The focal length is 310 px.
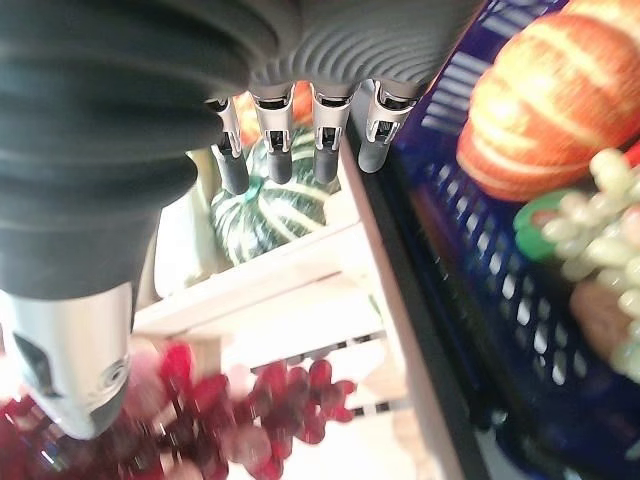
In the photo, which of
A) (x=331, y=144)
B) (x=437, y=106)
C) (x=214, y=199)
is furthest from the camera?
(x=214, y=199)

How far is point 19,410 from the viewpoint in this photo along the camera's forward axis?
0.154 m

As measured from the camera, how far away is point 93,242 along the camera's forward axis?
5.6 centimetres

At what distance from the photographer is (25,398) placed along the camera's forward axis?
0.155 meters

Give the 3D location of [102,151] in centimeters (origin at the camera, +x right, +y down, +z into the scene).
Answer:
(-2.9, -1.5, 4.6)

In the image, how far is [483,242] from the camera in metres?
0.369

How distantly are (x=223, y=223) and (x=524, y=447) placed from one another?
0.403 m

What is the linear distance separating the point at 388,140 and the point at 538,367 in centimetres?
28.7

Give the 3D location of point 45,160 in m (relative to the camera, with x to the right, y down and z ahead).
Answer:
(-0.036, -0.013, 0.045)

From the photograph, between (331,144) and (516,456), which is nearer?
(331,144)

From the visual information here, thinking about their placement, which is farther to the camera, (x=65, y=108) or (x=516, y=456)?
(x=516, y=456)

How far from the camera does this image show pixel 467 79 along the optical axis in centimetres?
35.2

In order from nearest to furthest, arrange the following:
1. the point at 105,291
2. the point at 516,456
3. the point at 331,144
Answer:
the point at 105,291 → the point at 331,144 → the point at 516,456

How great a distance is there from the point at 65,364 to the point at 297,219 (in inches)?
12.68

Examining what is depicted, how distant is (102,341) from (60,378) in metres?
0.012

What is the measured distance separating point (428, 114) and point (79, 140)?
41.7cm

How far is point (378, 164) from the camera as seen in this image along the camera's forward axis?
163mm

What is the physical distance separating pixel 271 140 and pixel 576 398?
1.127ft

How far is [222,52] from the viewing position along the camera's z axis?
0.051 meters

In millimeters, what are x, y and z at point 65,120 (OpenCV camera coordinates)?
(-31, -18, 42)

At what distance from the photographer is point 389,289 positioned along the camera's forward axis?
277 mm

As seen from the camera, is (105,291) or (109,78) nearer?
(109,78)

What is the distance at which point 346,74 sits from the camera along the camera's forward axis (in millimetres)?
74
